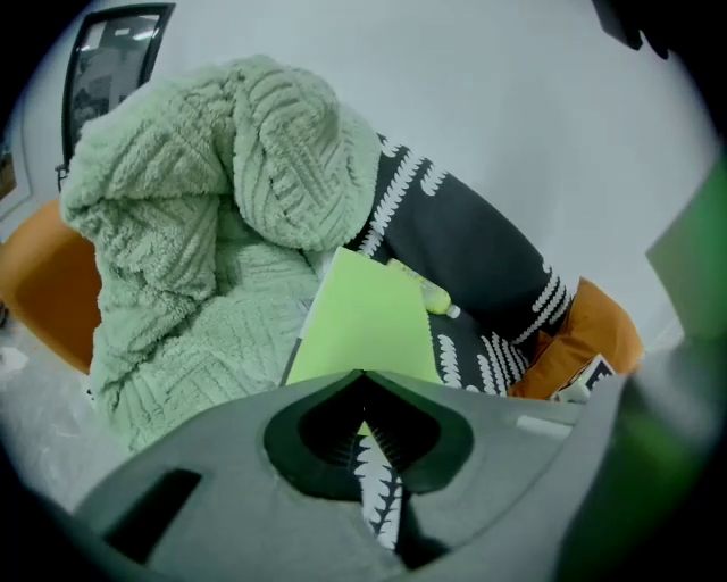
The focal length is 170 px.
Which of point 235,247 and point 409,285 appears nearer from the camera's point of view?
point 235,247

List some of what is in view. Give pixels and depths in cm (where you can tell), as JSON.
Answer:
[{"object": "book", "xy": [369, 324]}, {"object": "blanket", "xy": [217, 229], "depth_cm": 15.7}]

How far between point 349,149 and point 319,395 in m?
0.337

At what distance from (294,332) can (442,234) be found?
40.1 cm

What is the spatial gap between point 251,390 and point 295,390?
10.1 centimetres

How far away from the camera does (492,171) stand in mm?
343

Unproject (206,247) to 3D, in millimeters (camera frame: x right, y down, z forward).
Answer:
(-159, -40, 134)

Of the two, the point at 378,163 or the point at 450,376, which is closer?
the point at 450,376

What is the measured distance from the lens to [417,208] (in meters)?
0.390

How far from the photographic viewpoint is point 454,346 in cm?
34.4

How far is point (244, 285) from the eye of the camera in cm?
19.3

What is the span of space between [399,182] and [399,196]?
34 mm

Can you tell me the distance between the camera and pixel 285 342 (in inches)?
6.59

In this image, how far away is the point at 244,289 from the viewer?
7.43 inches

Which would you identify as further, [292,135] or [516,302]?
[516,302]

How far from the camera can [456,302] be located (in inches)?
18.37

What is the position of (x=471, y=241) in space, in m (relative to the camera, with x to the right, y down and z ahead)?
(0.285, -0.122, 0.404)

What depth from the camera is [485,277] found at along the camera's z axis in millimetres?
432
